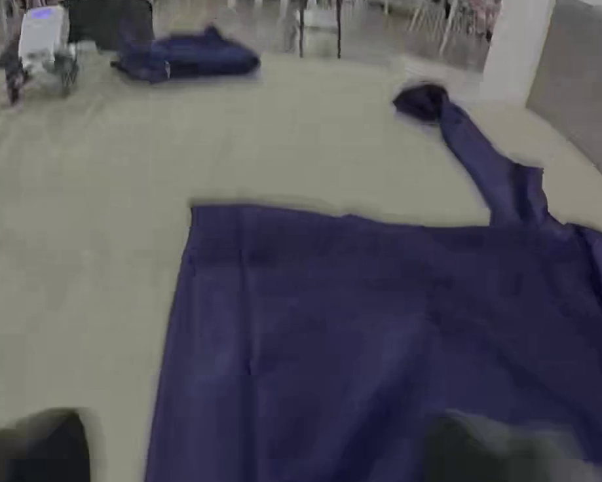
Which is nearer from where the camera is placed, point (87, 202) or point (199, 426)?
point (199, 426)

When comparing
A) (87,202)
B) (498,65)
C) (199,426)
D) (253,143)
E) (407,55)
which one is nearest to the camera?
(199,426)

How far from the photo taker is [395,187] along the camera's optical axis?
480 mm

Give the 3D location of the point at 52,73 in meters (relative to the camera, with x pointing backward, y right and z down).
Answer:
(-0.594, -0.496, -0.351)

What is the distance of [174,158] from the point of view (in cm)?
45.9

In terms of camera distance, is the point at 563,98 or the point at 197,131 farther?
the point at 563,98

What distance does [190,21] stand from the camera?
3.802 m

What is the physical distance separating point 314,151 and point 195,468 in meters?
0.426

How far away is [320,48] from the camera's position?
2844 mm

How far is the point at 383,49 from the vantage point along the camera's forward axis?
138.23 inches

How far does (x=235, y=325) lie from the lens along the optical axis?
0.935 feet

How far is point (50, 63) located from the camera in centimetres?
58.2

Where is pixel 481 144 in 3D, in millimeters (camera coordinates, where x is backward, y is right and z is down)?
(-575, 306, -162)

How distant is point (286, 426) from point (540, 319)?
0.290 meters

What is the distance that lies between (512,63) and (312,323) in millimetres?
1432

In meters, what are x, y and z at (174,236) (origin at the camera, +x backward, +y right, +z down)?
(-0.352, -0.124, -0.005)

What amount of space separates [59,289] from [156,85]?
52.8cm

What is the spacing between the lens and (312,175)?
0.470 m

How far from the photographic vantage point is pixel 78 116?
0.534 metres

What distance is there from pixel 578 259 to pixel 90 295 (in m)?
0.572

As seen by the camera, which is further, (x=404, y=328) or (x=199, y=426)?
(x=404, y=328)

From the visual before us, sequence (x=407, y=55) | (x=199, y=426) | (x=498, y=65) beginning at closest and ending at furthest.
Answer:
(x=199, y=426)
(x=498, y=65)
(x=407, y=55)

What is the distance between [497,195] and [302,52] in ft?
9.192
